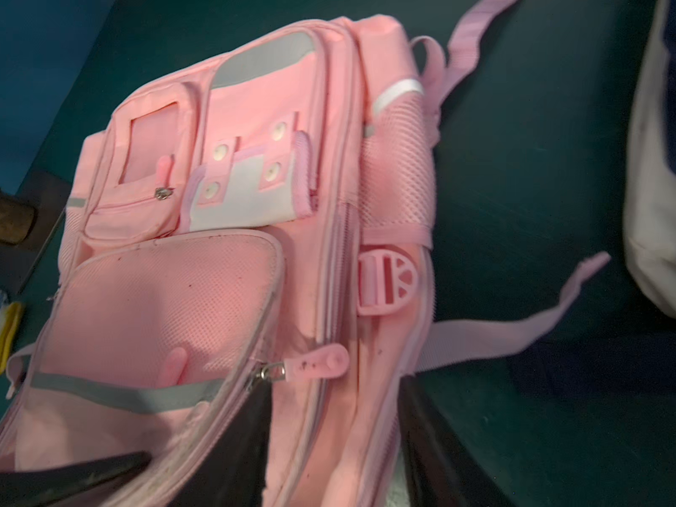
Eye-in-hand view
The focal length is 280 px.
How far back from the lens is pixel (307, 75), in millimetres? Around 195 millimetres
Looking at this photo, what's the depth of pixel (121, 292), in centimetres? Around 19.0 centimetres
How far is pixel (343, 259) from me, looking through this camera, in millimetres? Around 155 millimetres
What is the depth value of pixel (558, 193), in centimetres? Around 19.0 centimetres
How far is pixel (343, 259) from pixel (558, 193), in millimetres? Around 150 millimetres
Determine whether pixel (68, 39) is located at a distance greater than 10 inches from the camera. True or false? True
